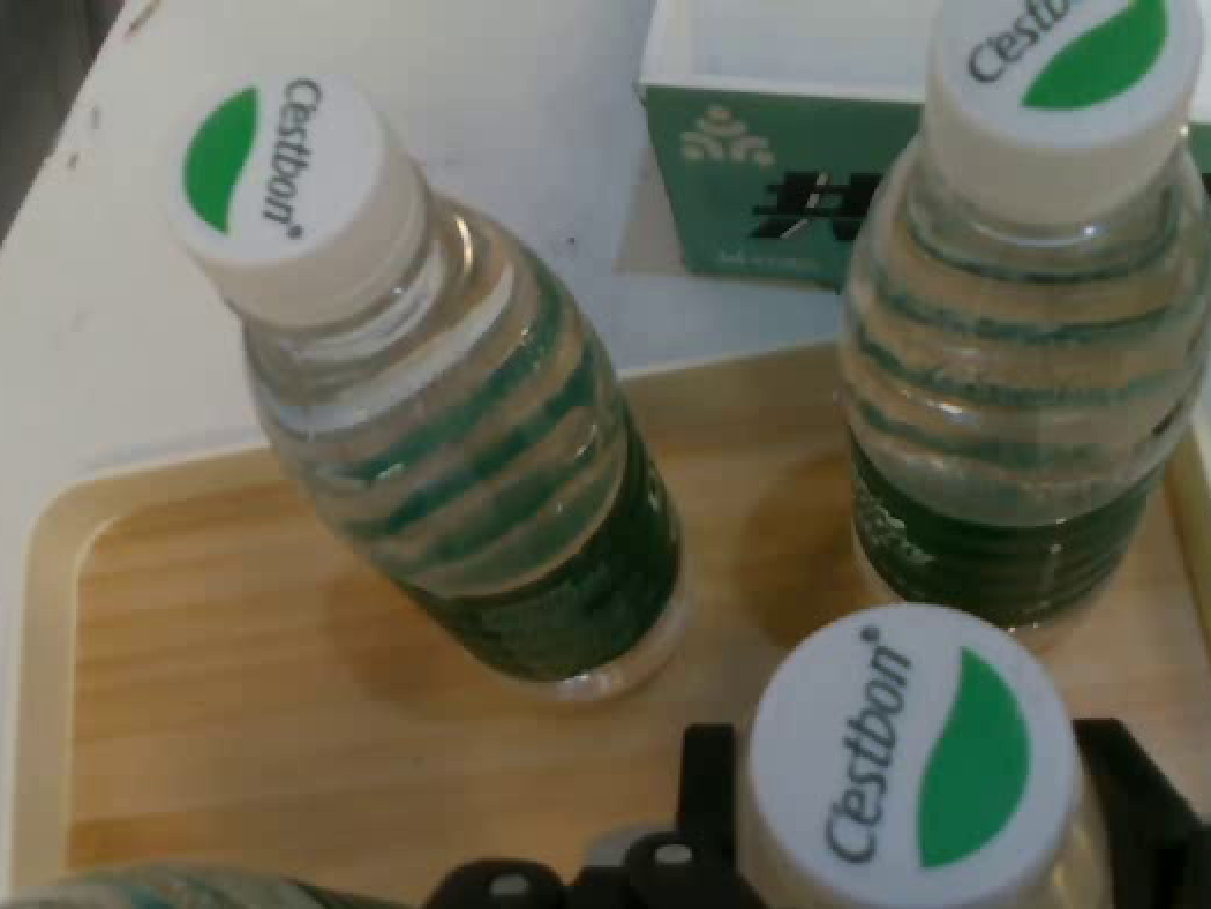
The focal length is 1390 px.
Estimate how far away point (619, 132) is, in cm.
41.3
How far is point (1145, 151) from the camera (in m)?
0.169
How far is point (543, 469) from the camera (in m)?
0.240
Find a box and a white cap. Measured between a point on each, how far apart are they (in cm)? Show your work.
Box: at (783, 104), depth ≈ 31.2 cm
White cap: at (1055, 98), depth ≈ 16.6 cm
Difference across the image ≈ 4.9 cm
Depth difference = 31.2 − 16.6 = 14.6 cm
Total distance = √(difference across the image² + depth difference²) = √(4.9² + 14.6²) = 15.4 cm
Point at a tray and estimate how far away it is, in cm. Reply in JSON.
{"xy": [241, 702], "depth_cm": 37.4}
